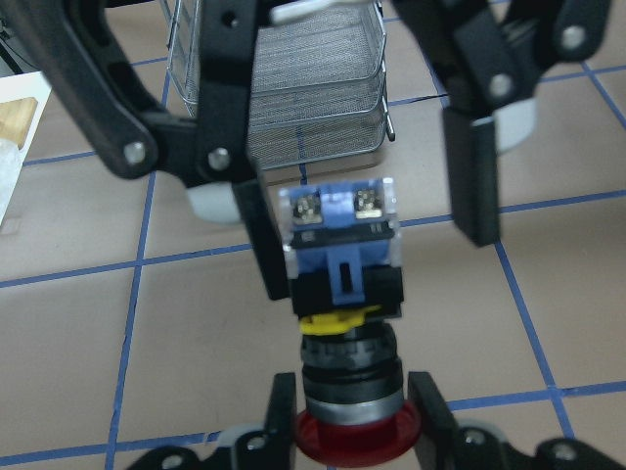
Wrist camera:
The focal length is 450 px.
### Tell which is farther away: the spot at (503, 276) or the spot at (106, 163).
the spot at (503, 276)

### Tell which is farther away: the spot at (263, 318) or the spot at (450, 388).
the spot at (263, 318)

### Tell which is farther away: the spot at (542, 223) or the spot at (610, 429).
the spot at (542, 223)

